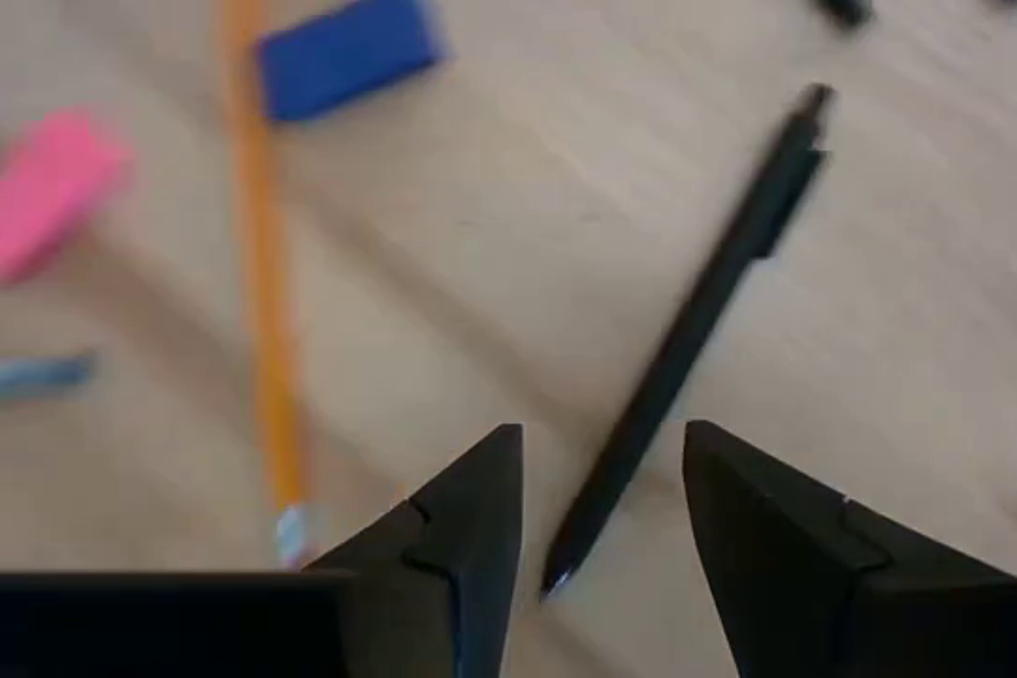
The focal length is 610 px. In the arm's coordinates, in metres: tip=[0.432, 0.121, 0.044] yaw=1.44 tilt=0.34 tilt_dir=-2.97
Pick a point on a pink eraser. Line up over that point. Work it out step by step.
Pink eraser: at (36, 193)
Where the gripper would land: (603, 405)
Gap right in the image: about -0.160 m
Gap up in the image: about 0.060 m
Image right, in the arm's axes = (cos(yaw), sin(yaw)) = (cos(1.44), sin(1.44)) = (0.130, 0.991)
Image up, in the arm's axes = (-sin(yaw), cos(yaw)) = (-0.991, 0.130)
Move = gap right * image right + gap up * image up = -0.160 * (0.130, 0.991) + 0.060 * (-0.991, 0.130) = (-0.080, -0.151) m
Target = tip + move = (0.432, 0.121) + (-0.080, -0.151) = (0.352, -0.030) m
Length of the move = sqrt((-0.080)^2 + (-0.151)^2) = 0.171 m
Lined up before the move (within 0.02 m)? 0.171 >= 0.02, so no
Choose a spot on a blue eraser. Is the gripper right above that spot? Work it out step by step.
Blue eraser: at (345, 53)
Where the gripper would land: (603, 405)
Gap right in the image: about -0.069 m
Gap up in the image: about 0.095 m
Image right, in the arm's axes = (cos(yaw), sin(yaw)) = (cos(1.44), sin(1.44)) = (0.130, 0.991)
Image up, in the arm's axes = (-sin(yaw), cos(yaw)) = (-0.991, 0.130)
Move = gap right * image right + gap up * image up = -0.069 * (0.130, 0.991) + 0.095 * (-0.991, 0.130) = (-0.103, -0.056) m
Target = tip + move = (0.432, 0.121) + (-0.103, -0.056) = (0.329, 0.065) m
Length of the move = sqrt((-0.103)^2 + (-0.056)^2) = 0.117 m
Lined up (within 0.02 m)? 0.117 >= 0.02, so no
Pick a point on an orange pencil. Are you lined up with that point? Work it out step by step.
Orange pencil: at (260, 264)
Where the gripper would land: (603, 405)
Gap right in the image: about -0.094 m
Gap up in the image: about 0.038 m
Image right, in the arm's axes = (cos(yaw), sin(yaw)) = (cos(1.44), sin(1.44)) = (0.130, 0.991)
Image up, in the arm's axes = (-sin(yaw), cos(yaw)) = (-0.991, 0.130)
Move = gap right * image right + gap up * image up = -0.094 * (0.130, 0.991) + 0.038 * (-0.991, 0.130) = (-0.050, -0.088) m
Target = tip + move = (0.432, 0.121) + (-0.050, -0.088) = (0.382, 0.033) m
Length of the move = sqrt((-0.050)^2 + (-0.088)^2) = 0.101 m
Lined up (within 0.02 m)? 0.101 >= 0.02, so no
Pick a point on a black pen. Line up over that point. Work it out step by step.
Black pen: at (692, 338)
Where the gripper would land: (603, 405)
Gap right in the image: about 0.023 m
Gap up in the image: about 0.018 m
Image right, in the arm's axes = (cos(yaw), sin(yaw)) = (cos(1.44), sin(1.44)) = (0.130, 0.991)
Image up, in the arm's axes = (-sin(yaw), cos(yaw)) = (-0.991, 0.130)
Move = gap right * image right + gap up * image up = 0.023 * (0.130, 0.991) + 0.018 * (-0.991, 0.130) = (-0.015, 0.025) m
Target = tip + move = (0.432, 0.121) + (-0.015, 0.025) = (0.417, 0.146) m
Length of the move = sqrt((-0.015)^2 + 0.025^2) = 0.029 m
Lined up before the move (within 0.02 m)? 0.029 >= 0.02, so no
